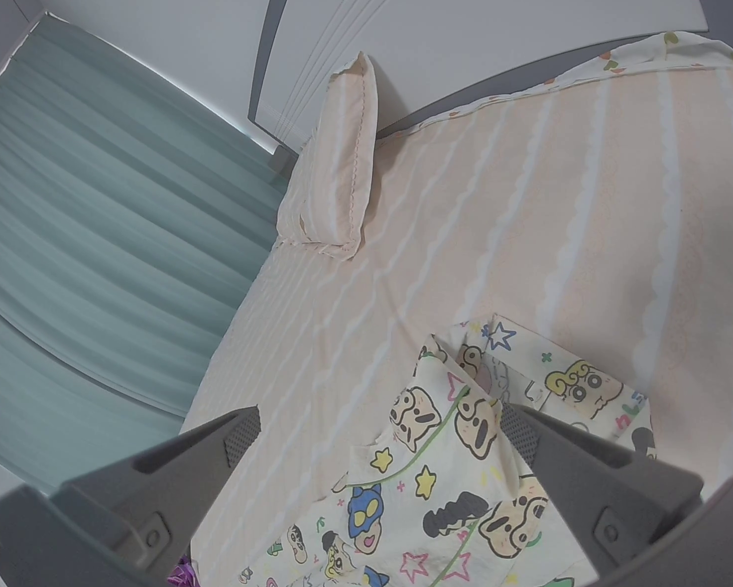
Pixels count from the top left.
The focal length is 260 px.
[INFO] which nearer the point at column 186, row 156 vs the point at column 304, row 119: the point at column 304, row 119
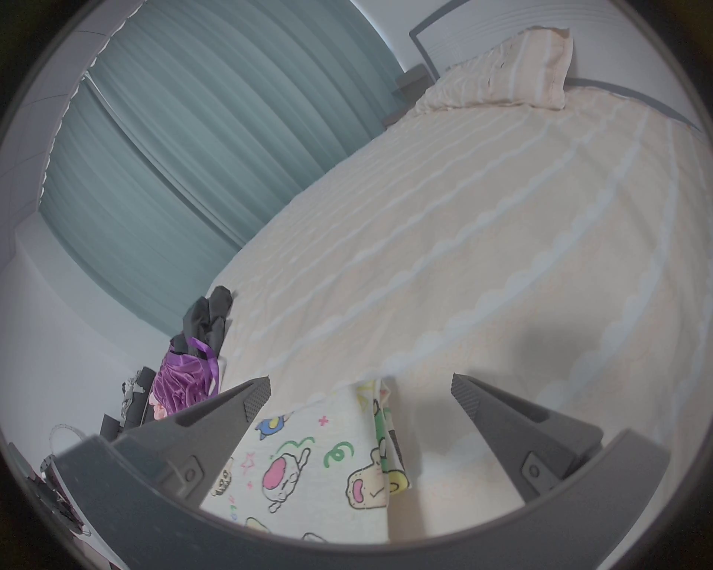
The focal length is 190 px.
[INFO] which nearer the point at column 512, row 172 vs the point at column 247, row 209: the point at column 512, row 172
